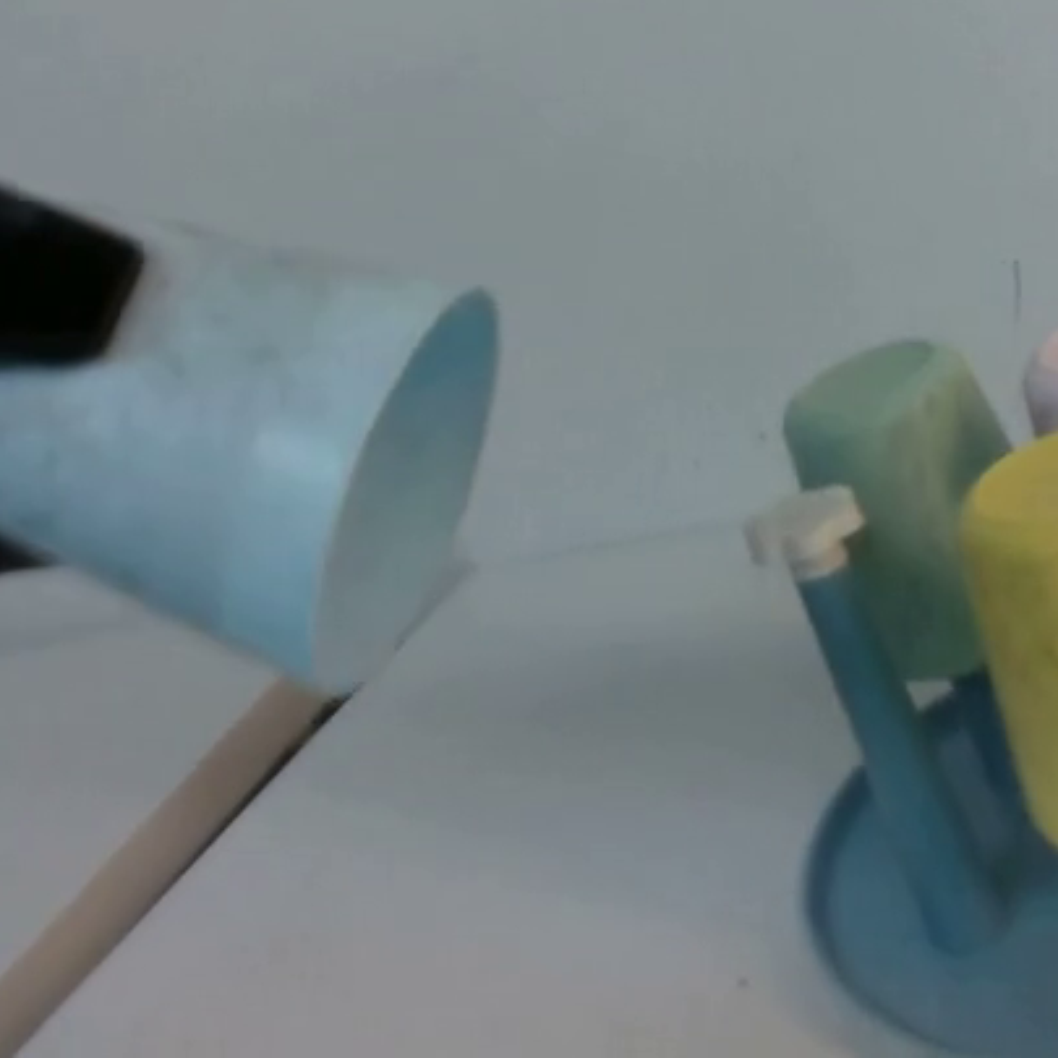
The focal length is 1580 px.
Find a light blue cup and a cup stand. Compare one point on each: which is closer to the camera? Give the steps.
Light blue cup: pixel (259, 468), depth ≈ 25.4 cm
Cup stand: pixel (1033, 993), depth ≈ 42.9 cm
Compare the depths: 25.4 < 42.9
Answer: light blue cup
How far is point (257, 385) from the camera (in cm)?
25.6
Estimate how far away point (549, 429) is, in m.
0.801
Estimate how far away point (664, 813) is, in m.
0.587
